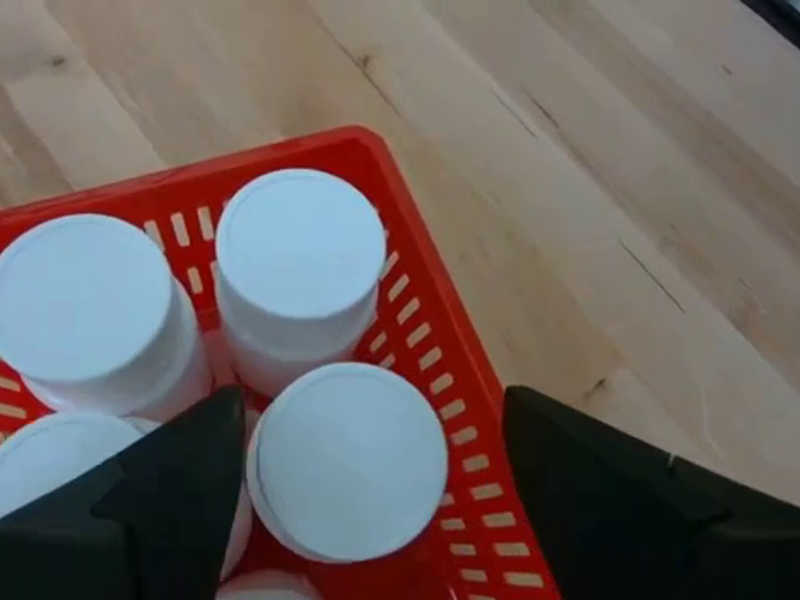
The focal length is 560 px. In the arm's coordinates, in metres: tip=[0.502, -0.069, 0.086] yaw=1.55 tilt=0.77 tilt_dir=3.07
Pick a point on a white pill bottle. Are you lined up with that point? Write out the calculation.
White pill bottle: pixel (347, 462)
Going straight down, the gripper lands at: (377, 409)
Gap right in the picture ≈ -0.006 m
Gap up in the picture ≈ -0.011 m
Picture right, in the arm's axes = (cos(yaw), sin(yaw)) = (cos(1.55), sin(1.55)) = (0.021, 1.000)
Picture up, in the arm's axes = (-sin(yaw), cos(yaw)) = (-1.000, 0.021)
Move = gap right · picture right + gap up · picture up = -0.006 · (0.021, 1.000) + (-0.011) · (-1.000, 0.021) = (0.011, -0.006) m
Target = tip + move = (0.502, -0.069) + (0.011, -0.006) = (0.513, -0.075) m
Length of the move = √(0.011² + (-0.006)²) = 0.013 m
Lined up (within 0.02 m)? 0.013 < 0.02, so yes
